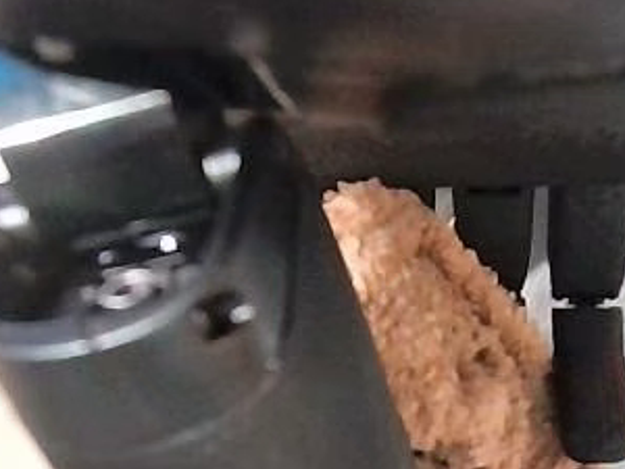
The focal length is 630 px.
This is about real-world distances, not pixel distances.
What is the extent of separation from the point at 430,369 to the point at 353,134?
0.036m

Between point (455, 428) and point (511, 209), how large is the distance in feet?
0.135

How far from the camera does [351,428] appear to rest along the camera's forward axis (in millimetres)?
66

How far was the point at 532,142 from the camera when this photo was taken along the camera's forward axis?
0.236ft

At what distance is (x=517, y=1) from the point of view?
0.052 metres

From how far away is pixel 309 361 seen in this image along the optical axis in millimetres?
62

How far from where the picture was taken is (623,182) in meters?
0.091

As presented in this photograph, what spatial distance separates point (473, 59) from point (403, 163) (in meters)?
0.024

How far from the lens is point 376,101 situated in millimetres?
65

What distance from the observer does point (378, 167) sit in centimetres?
8.3

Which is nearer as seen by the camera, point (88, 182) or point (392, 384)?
point (88, 182)

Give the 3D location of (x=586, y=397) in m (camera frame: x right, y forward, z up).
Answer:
(0.048, 0.101, -0.028)

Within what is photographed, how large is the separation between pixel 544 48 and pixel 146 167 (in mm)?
36

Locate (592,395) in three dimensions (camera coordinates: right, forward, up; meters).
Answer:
(0.049, 0.101, -0.027)

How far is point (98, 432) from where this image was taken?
58mm

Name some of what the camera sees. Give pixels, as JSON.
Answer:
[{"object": "cloth", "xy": [478, 467]}]

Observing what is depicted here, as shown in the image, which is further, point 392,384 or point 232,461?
point 392,384
